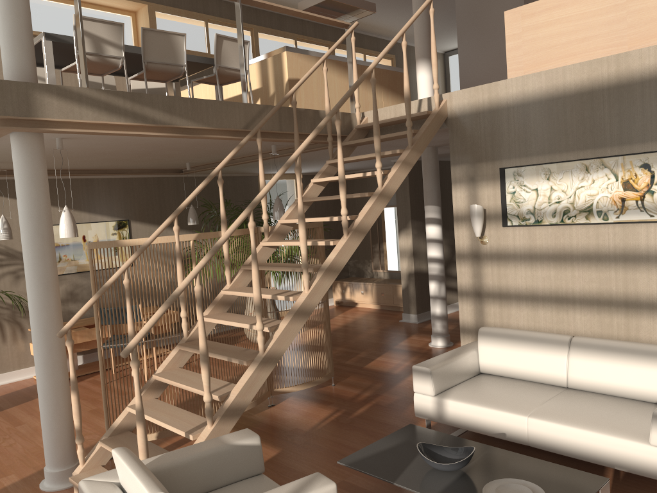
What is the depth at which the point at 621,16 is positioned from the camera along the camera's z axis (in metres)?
4.14

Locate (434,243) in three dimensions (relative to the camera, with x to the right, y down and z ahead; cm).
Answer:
(126, -3, 681)

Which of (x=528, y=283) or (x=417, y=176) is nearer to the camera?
(x=528, y=283)

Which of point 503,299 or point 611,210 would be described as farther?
point 503,299

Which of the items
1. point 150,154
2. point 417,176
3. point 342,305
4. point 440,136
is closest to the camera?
point 440,136

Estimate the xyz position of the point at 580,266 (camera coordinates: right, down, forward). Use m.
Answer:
(1.92, 0.15, 4.33)

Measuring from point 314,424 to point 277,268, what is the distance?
4.57 ft

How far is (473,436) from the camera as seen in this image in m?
4.22

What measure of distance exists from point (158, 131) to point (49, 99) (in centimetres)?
80

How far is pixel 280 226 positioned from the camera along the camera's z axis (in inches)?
193

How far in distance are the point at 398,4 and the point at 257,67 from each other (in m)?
3.92

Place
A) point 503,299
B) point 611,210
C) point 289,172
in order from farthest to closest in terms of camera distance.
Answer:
point 289,172
point 503,299
point 611,210

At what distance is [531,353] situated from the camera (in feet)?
13.7

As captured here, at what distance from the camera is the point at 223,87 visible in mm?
7365

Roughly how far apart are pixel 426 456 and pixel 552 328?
192 centimetres

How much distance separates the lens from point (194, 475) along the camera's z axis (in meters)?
2.83

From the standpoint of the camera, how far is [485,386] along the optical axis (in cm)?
413

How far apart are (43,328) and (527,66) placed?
13.7ft

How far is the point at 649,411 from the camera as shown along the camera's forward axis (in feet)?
11.4

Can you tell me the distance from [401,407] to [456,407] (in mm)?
1089

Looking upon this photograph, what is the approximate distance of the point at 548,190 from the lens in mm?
4434

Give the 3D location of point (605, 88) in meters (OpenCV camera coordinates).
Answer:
(1.98, -1.13, 4.08)

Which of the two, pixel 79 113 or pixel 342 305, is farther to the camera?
pixel 342 305
